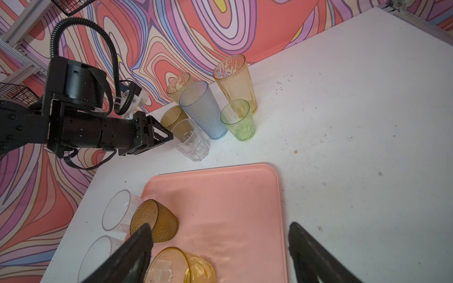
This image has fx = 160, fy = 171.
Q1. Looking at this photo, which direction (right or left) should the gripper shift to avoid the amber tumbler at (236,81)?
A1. left

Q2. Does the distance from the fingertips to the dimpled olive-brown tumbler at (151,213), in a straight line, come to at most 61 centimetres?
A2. yes

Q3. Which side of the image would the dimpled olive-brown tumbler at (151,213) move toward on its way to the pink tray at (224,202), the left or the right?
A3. right

